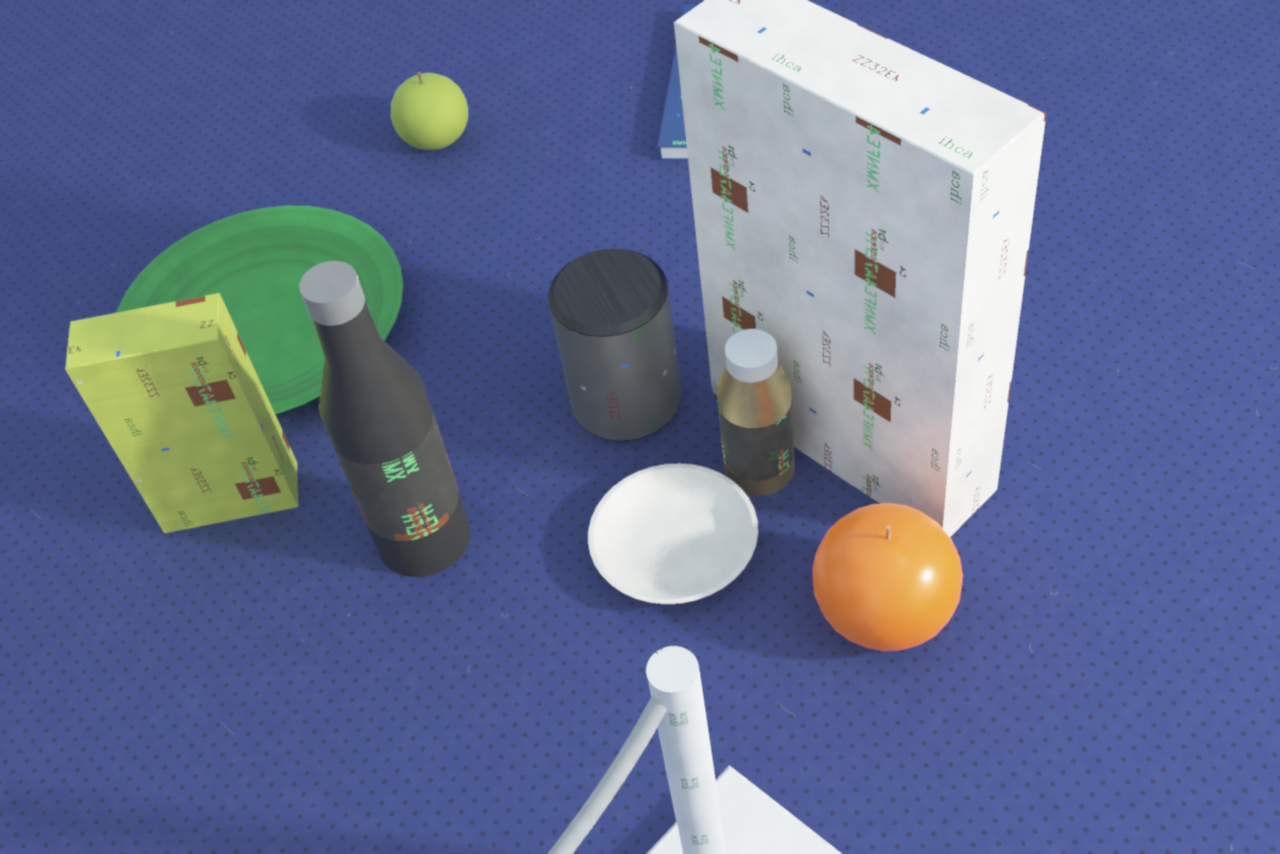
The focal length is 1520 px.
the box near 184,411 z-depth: 899 mm
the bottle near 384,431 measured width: 58 mm
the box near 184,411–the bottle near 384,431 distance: 146 mm
